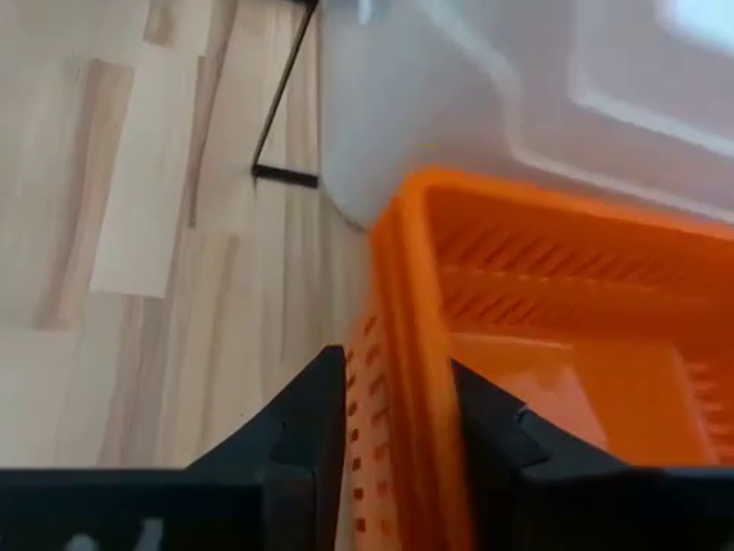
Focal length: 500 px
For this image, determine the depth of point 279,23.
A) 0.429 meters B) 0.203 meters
A
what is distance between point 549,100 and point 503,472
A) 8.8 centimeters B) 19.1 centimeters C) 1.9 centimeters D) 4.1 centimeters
A
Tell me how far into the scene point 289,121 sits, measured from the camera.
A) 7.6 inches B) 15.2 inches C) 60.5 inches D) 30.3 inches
B
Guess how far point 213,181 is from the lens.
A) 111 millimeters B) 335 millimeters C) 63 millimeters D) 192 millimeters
B
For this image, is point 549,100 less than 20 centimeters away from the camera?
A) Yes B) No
A
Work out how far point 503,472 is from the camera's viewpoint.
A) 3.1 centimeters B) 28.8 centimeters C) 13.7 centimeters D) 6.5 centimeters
D
